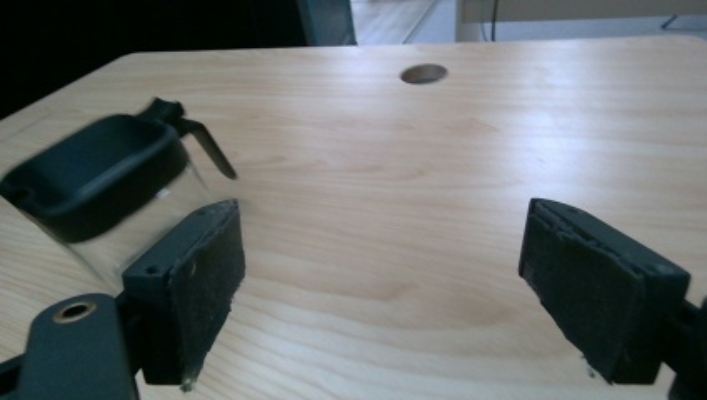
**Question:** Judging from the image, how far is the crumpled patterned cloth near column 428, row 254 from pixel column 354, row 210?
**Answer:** No crumpled patterned cloth visible

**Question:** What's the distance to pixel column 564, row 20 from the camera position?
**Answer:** 126.6 centimeters

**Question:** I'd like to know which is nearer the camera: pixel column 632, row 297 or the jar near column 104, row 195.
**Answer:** Pixel column 632, row 297

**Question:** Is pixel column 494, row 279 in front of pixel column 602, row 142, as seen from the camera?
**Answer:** Yes

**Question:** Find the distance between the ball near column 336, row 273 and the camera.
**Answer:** Ball not visible

